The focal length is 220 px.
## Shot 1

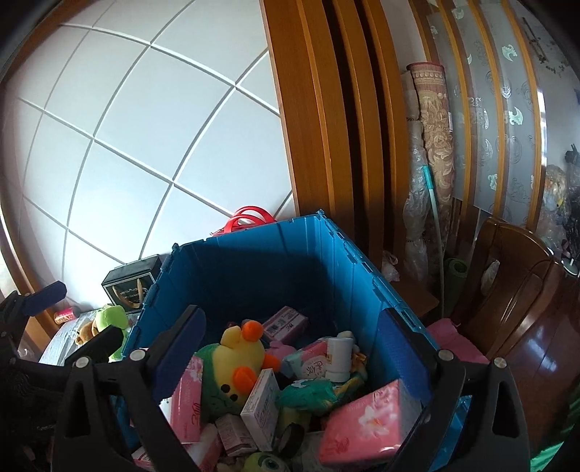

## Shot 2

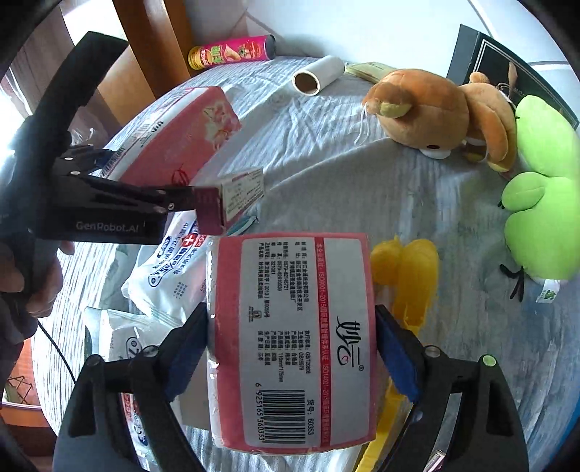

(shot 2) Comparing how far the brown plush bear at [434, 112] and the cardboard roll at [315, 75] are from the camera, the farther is the cardboard roll.
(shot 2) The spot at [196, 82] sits 353 mm from the camera.
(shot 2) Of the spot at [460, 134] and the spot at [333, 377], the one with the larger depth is the spot at [460, 134].
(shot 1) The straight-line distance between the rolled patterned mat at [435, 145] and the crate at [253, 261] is 923 mm.
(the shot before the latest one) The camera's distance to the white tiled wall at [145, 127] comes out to 603 mm.
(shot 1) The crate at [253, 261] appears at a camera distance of 597 mm.
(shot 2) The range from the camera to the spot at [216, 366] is 88 mm.
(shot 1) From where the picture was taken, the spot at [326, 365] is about 360 mm away.
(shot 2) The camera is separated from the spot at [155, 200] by 107 mm.
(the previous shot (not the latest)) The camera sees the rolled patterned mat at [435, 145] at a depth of 779 mm.
